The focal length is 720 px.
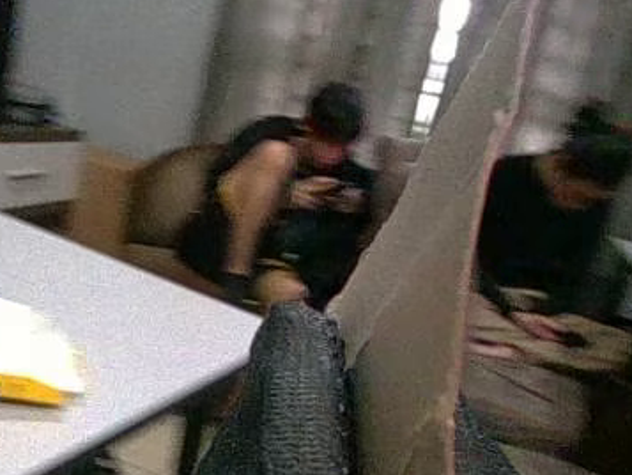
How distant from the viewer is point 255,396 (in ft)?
0.24

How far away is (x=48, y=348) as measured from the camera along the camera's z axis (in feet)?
1.73

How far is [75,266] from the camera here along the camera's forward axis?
796 millimetres

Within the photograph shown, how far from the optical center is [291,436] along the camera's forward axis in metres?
0.07

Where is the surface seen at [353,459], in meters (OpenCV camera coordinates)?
(0.004, 0.022, 0.069)

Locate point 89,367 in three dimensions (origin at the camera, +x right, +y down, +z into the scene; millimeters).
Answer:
(-183, 106, 565)

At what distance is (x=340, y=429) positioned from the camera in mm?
70

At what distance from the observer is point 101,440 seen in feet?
1.59

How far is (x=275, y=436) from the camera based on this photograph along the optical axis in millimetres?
65

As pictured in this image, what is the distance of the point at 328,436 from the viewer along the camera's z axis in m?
0.07

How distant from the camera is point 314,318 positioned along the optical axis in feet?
0.30

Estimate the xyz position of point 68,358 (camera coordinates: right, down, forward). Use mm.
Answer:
(-189, 93, 534)
